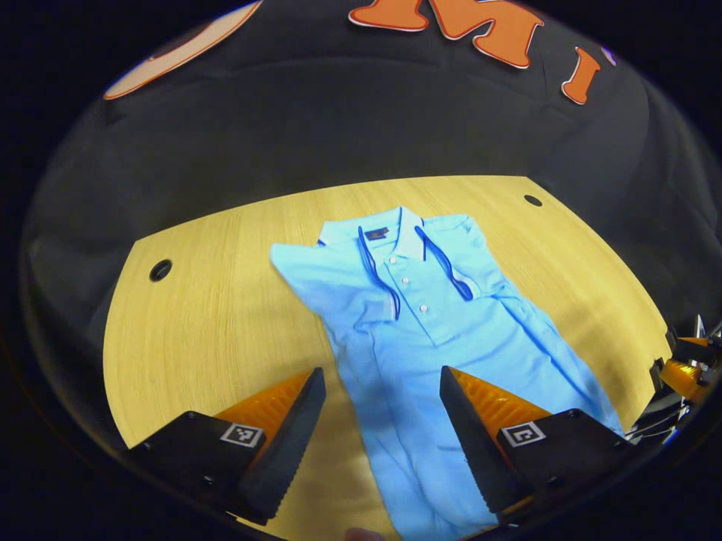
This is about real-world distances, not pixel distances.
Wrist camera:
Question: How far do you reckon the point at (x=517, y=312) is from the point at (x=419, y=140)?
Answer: about 39.8 cm

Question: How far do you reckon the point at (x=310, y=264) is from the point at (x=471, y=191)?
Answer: about 42.2 cm

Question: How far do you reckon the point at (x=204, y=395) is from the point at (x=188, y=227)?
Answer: about 37.7 cm

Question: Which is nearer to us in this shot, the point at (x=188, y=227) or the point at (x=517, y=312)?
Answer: the point at (x=517, y=312)

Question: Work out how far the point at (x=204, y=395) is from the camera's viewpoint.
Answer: about 20.0 cm

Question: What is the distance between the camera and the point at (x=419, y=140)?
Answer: about 40.5 cm

